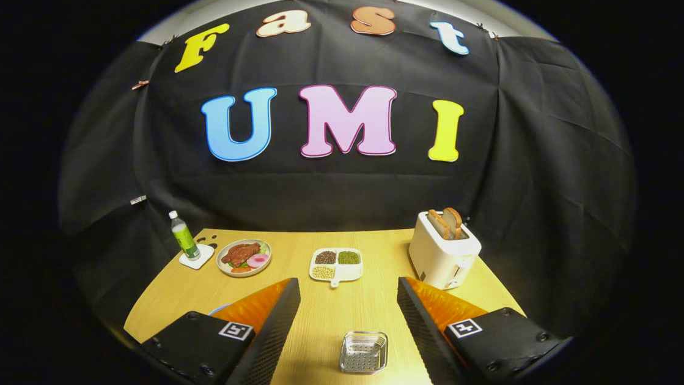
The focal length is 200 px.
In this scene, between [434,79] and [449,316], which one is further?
[434,79]

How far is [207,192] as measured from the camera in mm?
788

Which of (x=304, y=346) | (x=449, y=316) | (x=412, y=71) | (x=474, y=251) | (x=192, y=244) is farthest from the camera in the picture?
(x=412, y=71)

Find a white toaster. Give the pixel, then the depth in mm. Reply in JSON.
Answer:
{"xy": [443, 250], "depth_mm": 386}

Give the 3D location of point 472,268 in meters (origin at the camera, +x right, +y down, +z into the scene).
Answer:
(0.427, 0.279, 0.508)

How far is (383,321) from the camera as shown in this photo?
36.4 centimetres

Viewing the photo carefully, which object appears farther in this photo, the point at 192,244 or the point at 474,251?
the point at 192,244

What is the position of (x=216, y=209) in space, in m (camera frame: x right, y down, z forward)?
(-0.601, 0.080, 0.819)

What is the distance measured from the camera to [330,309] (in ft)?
1.353

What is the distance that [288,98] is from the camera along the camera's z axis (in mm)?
677

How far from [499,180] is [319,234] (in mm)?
953

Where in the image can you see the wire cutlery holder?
(363, 352)

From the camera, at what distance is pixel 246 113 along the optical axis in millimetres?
682

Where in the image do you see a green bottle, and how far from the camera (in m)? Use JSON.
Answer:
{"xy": [184, 236], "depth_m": 0.538}

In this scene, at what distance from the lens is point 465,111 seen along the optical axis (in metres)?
0.727

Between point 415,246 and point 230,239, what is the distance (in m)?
0.745

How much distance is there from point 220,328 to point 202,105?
0.959 metres

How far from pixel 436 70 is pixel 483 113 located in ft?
1.101

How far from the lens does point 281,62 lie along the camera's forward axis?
61.3 centimetres

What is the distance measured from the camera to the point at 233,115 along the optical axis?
67.9cm

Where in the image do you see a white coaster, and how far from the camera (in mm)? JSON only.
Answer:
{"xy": [197, 263], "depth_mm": 551}

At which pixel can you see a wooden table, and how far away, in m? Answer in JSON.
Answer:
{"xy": [321, 317], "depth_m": 0.385}
